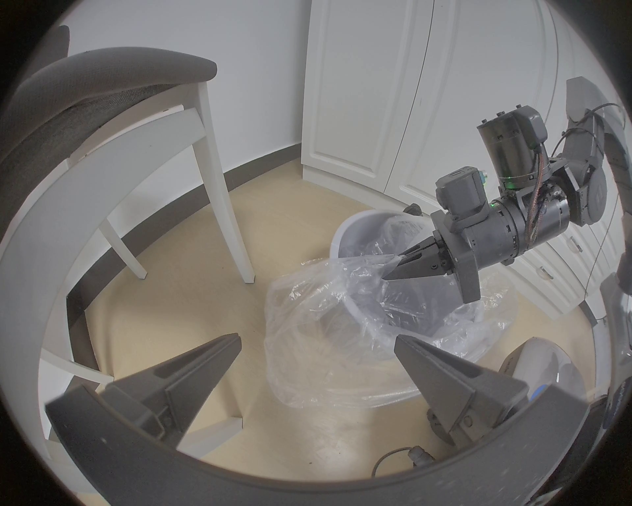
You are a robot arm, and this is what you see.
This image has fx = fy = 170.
> Which of point (439, 128) and point (318, 144) is at the greater distance from the camera?
Options: point (318, 144) | point (439, 128)
point (318, 144)
> Which object has the greater depth, point (465, 246) or point (412, 159)?
Options: point (412, 159) | point (465, 246)
point (412, 159)
> In terms of distance to the camera, which is greater: point (420, 262) or point (265, 238)?
Options: point (420, 262) | point (265, 238)
point (265, 238)
